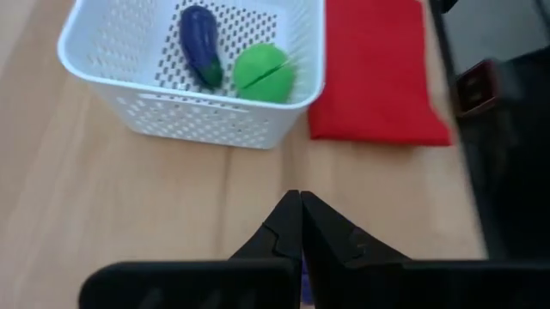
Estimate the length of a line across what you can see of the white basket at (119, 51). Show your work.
Actual size ≈ 13.7 cm
Edges: (74, 74), (323, 74)
Apparent size = 323 - 74 = 249 px
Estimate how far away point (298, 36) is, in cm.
23.3
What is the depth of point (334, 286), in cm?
6.5
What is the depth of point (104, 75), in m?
0.184
